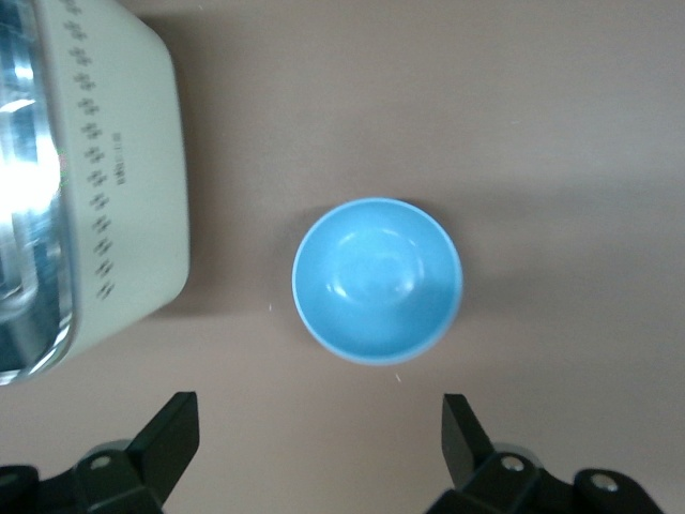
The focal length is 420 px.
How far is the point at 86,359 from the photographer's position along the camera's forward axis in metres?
0.405

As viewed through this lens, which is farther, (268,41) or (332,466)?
(332,466)

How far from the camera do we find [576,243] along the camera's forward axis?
0.366 meters

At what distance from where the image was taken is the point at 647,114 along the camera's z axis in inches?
13.65

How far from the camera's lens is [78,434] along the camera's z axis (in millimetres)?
417

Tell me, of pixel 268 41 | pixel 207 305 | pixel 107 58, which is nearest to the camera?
pixel 107 58

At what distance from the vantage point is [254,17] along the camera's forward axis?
34.9 centimetres

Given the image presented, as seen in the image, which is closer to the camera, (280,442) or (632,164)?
(632,164)

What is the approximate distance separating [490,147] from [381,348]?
7.77 inches

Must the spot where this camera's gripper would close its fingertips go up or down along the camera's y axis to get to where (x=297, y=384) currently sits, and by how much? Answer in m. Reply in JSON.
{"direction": "down", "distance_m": 0.057}

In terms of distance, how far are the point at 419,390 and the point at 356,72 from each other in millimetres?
294

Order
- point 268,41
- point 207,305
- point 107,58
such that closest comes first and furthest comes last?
point 107,58, point 268,41, point 207,305

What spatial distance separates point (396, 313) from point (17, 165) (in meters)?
0.278

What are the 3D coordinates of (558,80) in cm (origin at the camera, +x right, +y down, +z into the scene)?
(17.9, -15.2, 34.6)

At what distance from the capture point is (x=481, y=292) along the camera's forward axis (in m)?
0.378

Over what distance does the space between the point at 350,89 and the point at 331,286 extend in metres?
0.171

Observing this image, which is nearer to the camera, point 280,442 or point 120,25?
point 120,25

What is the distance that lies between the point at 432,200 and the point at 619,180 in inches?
6.33

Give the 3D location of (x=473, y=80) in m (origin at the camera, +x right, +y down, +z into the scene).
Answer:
(0.108, -0.153, 0.349)

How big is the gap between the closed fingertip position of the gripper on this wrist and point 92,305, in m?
0.157

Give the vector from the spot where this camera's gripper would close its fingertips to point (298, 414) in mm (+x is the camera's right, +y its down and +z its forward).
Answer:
(-36, 87, 240)

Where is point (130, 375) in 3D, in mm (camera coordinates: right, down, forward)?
(-212, 112, 405)

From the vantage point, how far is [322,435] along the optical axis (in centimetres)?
40.6

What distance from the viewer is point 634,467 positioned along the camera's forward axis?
396 millimetres

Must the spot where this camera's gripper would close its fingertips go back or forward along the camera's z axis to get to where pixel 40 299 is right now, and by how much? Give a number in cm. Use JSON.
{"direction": "forward", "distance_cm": 5.1}

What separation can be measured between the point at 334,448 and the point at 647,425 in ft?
0.977

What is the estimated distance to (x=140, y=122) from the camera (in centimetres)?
27.9
